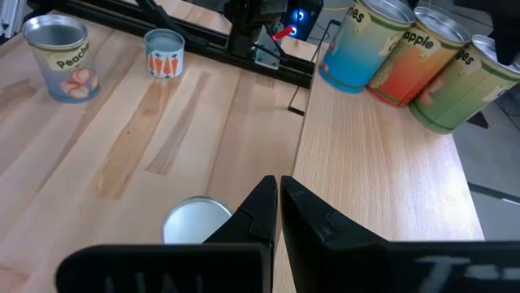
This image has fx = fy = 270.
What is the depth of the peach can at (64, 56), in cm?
33.9
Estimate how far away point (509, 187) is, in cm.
195.0
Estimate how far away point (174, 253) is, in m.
0.04
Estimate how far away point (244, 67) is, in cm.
54.5
